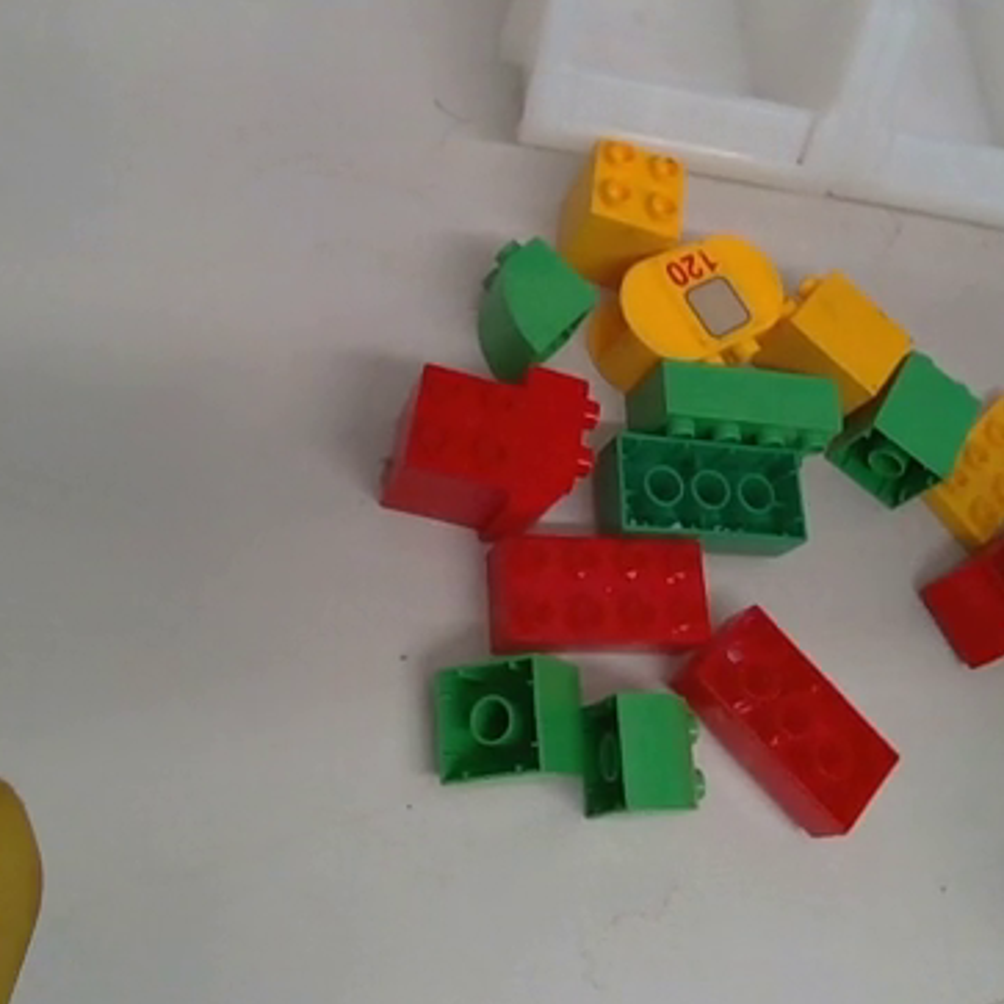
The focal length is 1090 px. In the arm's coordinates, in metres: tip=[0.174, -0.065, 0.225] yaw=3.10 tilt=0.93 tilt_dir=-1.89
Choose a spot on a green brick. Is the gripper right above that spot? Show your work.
Green brick: pixel (726, 496)
Spot straight below the gripper: (291, 902)
Error right in the image ≈ 0.120 m
Error up in the image ≈ 0.117 m
Image right, in the arm's axes = (cos(yaw), sin(yaw)) = (cos(3.10), sin(3.10)) = (-0.999, 0.042)
Image up, in the arm's axes = (-sin(yaw), cos(yaw)) = (-0.042, -0.999)
Move = error right · image right + error up · image up = 0.120 · (-0.999, 0.042) + 0.117 · (-0.042, -0.999) = (-0.125, -0.112) m
New position = tip + move = (0.174, -0.065) + (-0.125, -0.112) = (0.049, -0.177) m
Distance to move = √((-0.125)² + (-0.112)²) = 0.168 m
Lined up (within 0.02 m)? 0.168 ≥ 0.02, so no
